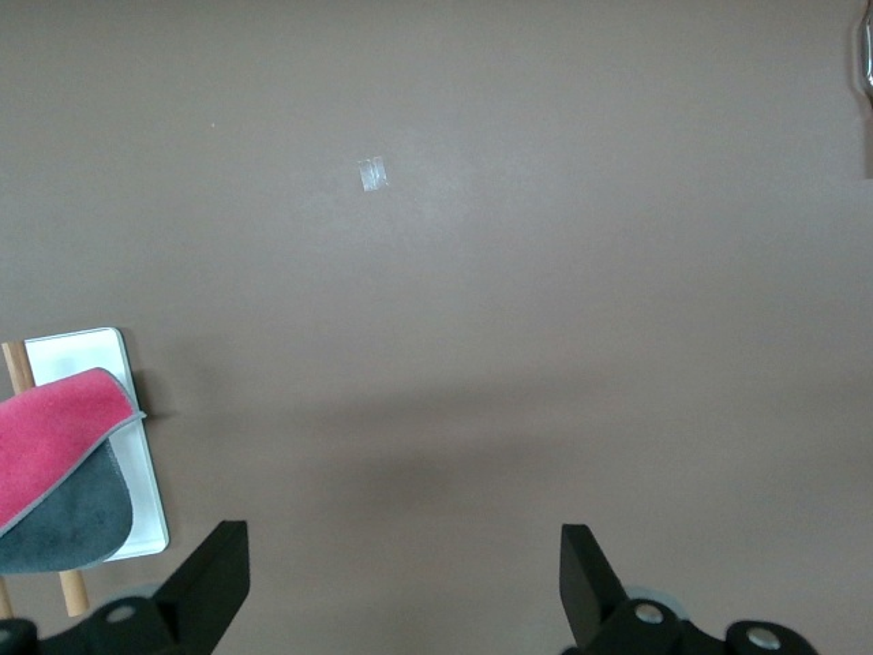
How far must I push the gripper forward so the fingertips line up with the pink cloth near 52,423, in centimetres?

27.0cm.

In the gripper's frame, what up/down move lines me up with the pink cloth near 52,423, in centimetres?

3.7cm down.

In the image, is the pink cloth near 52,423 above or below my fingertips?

Above.

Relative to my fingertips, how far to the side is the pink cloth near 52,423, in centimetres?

31.4cm left.

